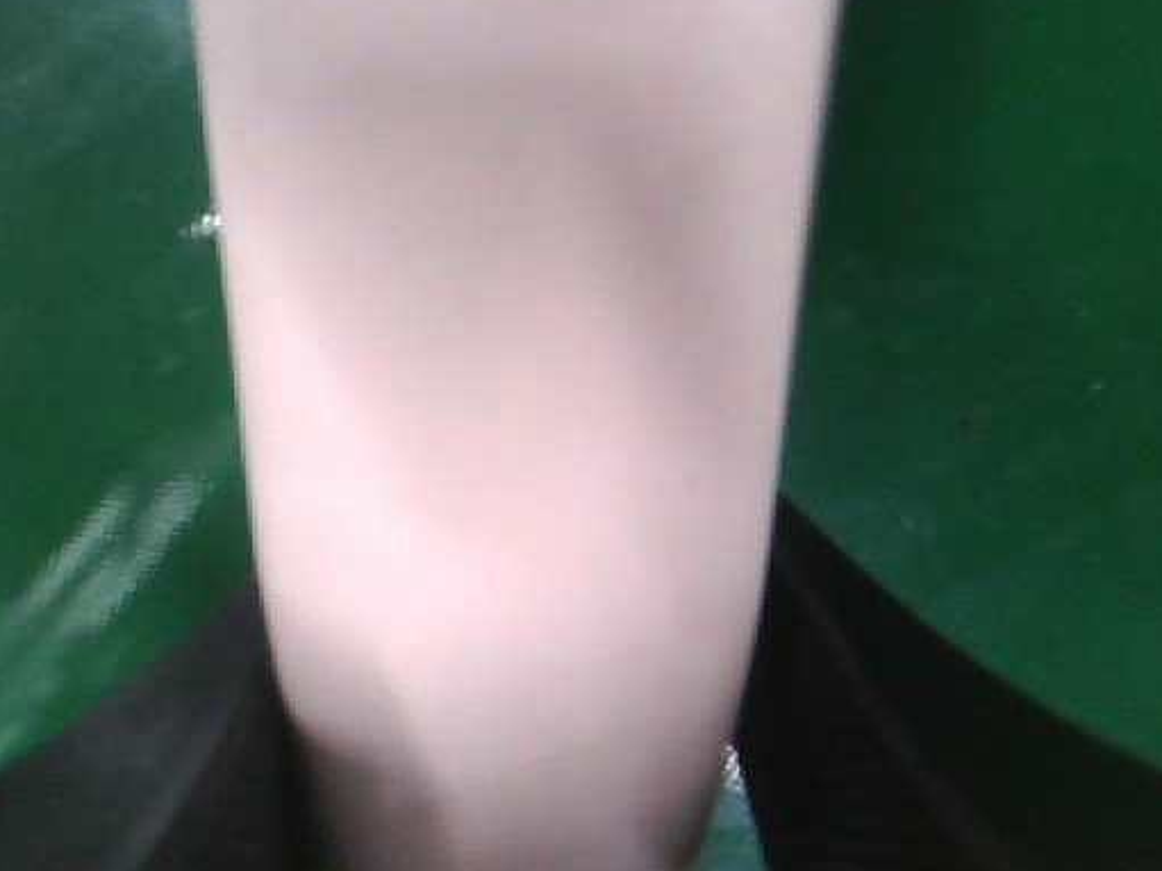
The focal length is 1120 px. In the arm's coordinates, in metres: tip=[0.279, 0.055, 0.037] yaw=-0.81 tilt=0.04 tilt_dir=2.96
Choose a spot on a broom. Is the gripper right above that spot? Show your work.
Broom: pixel (517, 244)
Going straight down, the gripper lands at: (538, 576)
Error right in the picture ≈ -0.002 m
Error up in the picture ≈ 0.047 m
Picture right, in the arm's axes = (cos(yaw), sin(yaw)) = (cos(-0.81), sin(-0.81)) = (0.689, -0.724)
Picture up, in the arm's axes = (-sin(yaw), cos(yaw)) = (0.724, 0.689)
Move = error right × picture right + error up × picture up = -0.002 × (0.689, -0.724) + 0.047 × (0.724, 0.689) = (0.033, 0.034) m
New position = tip + move = (0.279, 0.055) + (0.033, 0.034) = (0.312, 0.089) m
Length of the move = √(0.033² + 0.034²) = 0.047 m
Lined up (within 0.02 m)? 0.047 ≥ 0.02, so no
